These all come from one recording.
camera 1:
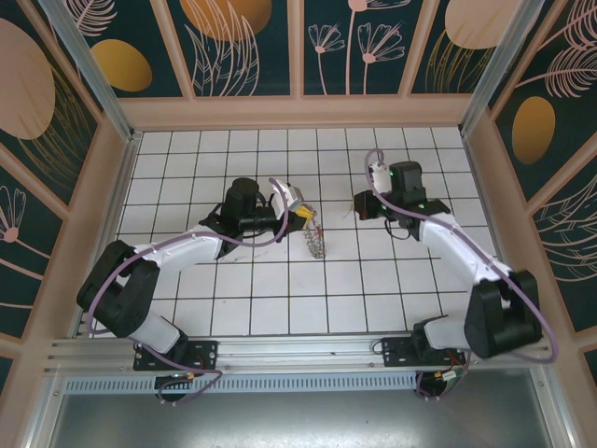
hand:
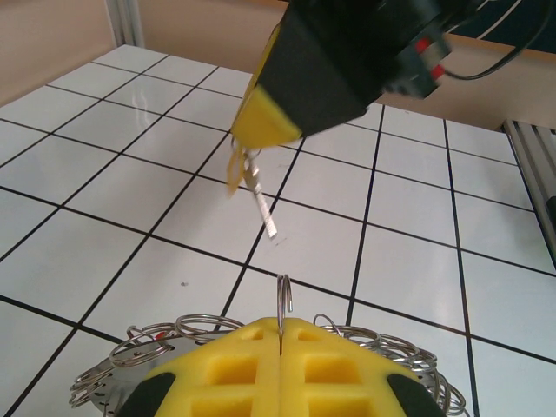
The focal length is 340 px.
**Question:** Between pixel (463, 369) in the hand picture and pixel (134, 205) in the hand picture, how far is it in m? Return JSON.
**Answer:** {"estimate_m": 0.334}

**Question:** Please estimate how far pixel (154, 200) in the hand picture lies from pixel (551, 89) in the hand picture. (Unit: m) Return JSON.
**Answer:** {"estimate_m": 0.620}

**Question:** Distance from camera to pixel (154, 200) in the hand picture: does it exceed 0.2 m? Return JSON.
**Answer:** {"estimate": true}

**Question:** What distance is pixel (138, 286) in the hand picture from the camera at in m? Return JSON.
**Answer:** {"estimate_m": 0.291}

